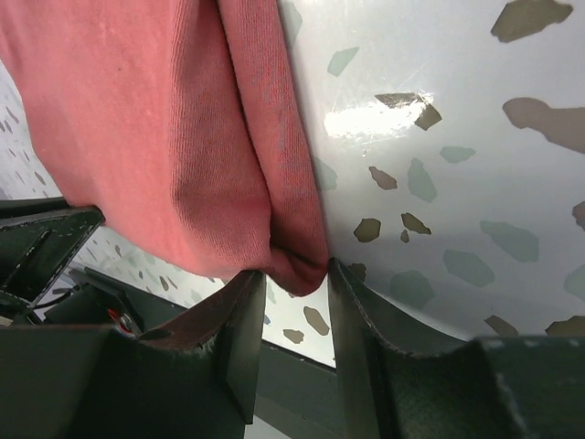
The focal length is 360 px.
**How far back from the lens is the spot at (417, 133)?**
Approximately 9.9 cm.

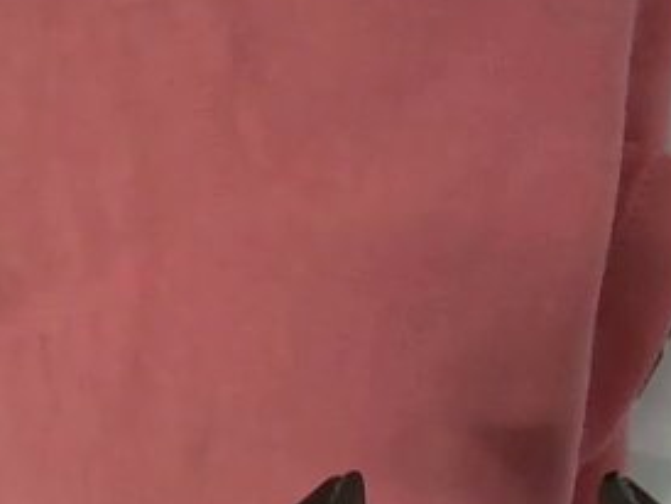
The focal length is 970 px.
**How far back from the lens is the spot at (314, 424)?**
Approximately 17.8 cm.

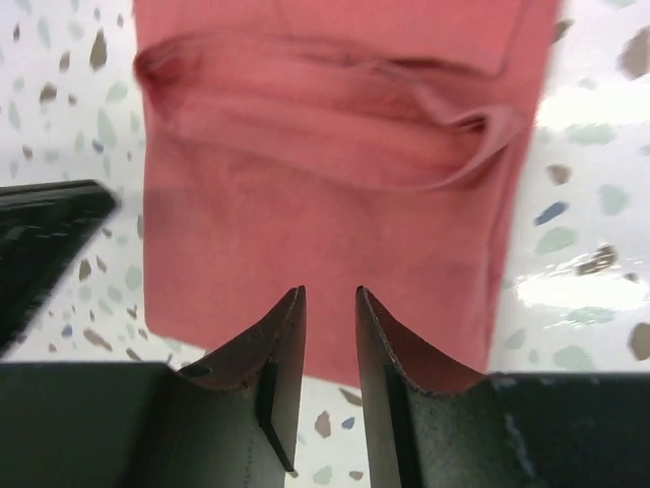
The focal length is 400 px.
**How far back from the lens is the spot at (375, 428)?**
Approximately 8.5 cm.

